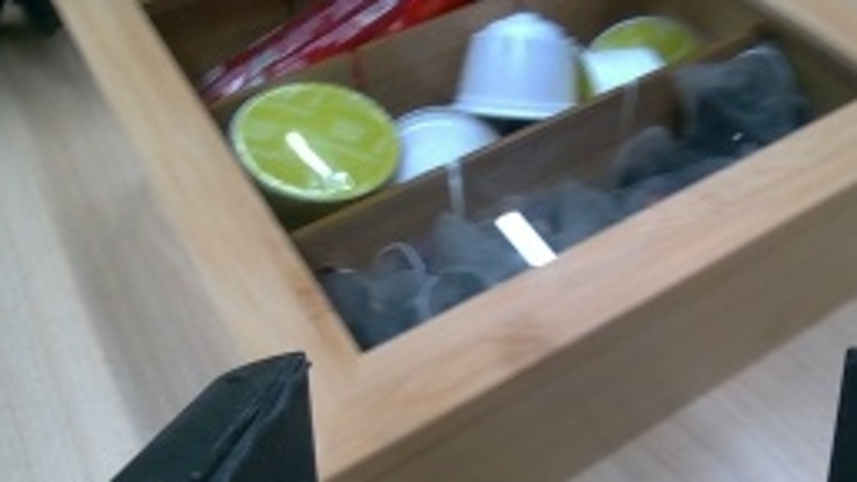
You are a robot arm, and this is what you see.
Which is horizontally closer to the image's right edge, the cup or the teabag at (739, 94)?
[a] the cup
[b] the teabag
b
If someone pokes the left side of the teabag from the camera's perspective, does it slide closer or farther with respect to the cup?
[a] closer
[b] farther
b
